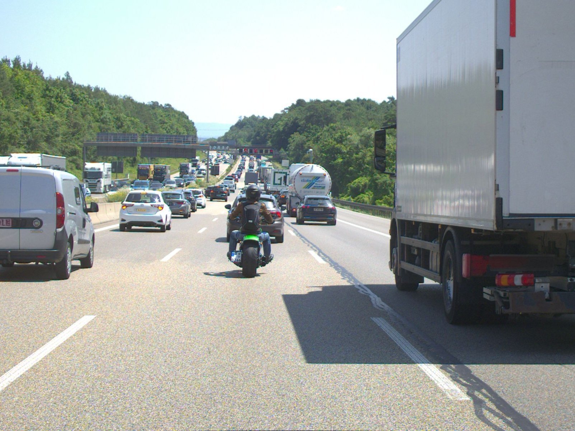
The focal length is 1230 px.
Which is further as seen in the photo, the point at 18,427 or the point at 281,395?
the point at 281,395

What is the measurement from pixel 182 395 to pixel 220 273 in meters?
13.4

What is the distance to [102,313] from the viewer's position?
15.1 m

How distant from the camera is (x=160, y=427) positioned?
7.88 meters

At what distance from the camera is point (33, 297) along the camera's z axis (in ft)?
55.6

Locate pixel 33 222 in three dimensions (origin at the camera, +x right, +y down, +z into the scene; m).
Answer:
(-4.06, 0.11, 19.69)

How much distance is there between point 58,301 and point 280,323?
3806mm

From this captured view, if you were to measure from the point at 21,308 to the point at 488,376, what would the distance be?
7.32 meters

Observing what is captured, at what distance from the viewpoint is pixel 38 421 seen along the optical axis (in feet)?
26.3

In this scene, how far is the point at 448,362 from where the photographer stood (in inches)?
436

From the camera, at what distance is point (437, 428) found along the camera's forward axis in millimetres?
8018

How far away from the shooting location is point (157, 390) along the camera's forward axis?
30.6 feet

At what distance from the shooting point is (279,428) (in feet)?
26.0

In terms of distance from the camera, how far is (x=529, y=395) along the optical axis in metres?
9.42

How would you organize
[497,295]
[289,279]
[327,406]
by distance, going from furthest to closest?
[289,279] → [497,295] → [327,406]

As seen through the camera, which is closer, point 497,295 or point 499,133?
point 499,133

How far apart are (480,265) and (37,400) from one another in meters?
5.79

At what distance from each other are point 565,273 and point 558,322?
601 millimetres

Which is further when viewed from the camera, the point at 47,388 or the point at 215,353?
the point at 215,353

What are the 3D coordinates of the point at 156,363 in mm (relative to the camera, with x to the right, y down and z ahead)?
(-1152, 1288, 10793)

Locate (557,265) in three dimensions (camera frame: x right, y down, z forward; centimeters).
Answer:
(248, 45, 1133)

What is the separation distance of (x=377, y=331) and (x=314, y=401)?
4725 mm

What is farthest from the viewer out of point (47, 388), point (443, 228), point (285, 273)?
point (285, 273)
